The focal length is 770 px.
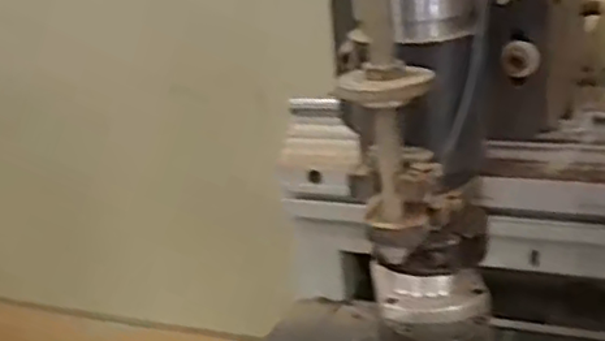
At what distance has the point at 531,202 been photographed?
2.734ft

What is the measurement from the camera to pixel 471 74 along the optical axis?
47.6 cm

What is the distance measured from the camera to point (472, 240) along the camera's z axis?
0.531m

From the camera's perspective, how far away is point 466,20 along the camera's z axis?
19.21 inches

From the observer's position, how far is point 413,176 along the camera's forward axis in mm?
451

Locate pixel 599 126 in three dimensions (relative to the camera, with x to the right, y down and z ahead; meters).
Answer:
(0.304, -0.044, 0.779)

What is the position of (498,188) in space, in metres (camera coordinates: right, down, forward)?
(0.217, 0.020, 0.839)

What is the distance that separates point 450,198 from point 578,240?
40.2 centimetres

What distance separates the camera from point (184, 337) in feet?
7.657

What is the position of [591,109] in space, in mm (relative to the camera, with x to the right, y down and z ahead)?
(293, -61, 774)

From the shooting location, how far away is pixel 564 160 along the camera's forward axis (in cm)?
79.5

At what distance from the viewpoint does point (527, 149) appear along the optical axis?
31.83 inches

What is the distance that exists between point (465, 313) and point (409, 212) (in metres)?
0.103

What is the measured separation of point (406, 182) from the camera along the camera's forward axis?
1.472 ft
